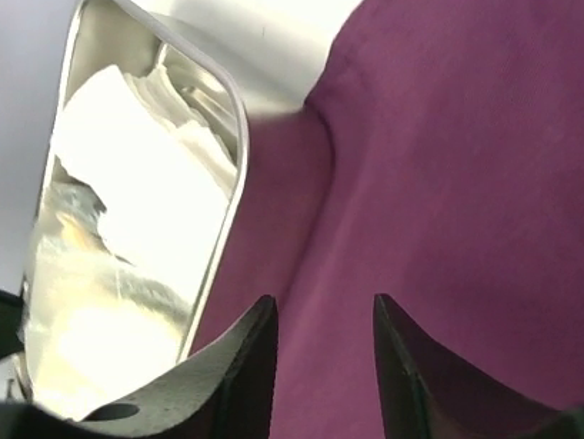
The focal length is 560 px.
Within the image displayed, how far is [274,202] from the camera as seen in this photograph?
7.03 inches

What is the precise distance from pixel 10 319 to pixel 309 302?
0.609 ft

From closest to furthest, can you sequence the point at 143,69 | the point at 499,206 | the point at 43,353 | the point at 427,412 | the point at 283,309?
the point at 427,412, the point at 499,206, the point at 283,309, the point at 143,69, the point at 43,353

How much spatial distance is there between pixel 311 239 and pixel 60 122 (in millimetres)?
141

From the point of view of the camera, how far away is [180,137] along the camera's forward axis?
0.742 ft

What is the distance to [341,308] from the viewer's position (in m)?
0.194

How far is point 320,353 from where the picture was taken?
7.98 inches

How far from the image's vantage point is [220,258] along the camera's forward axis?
0.577 ft

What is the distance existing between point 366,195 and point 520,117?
57 millimetres

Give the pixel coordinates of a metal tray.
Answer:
(236, 152)

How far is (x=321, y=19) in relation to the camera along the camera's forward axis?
0.666 feet

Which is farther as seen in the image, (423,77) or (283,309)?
(283,309)

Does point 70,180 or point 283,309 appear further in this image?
point 70,180

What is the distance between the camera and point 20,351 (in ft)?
1.037

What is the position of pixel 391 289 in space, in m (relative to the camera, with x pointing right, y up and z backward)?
(0.033, -0.023, -0.177)

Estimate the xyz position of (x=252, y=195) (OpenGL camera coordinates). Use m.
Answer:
(-0.012, 0.007, -0.171)

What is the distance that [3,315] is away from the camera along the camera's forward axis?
29.9 cm

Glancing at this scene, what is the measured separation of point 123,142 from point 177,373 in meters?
0.165
